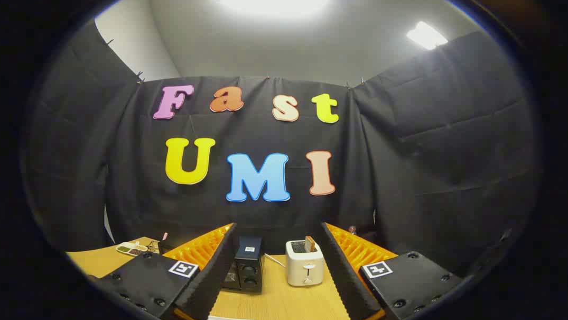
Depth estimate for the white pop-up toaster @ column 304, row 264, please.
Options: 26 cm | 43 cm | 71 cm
43 cm
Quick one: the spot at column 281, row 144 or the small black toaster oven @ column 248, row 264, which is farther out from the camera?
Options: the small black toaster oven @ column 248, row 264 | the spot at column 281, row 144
the spot at column 281, row 144
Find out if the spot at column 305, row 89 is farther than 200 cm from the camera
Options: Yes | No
No
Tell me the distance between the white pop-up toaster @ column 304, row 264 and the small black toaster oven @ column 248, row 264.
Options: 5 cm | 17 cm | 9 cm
17 cm
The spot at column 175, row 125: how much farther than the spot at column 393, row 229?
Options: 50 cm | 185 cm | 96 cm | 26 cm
26 cm
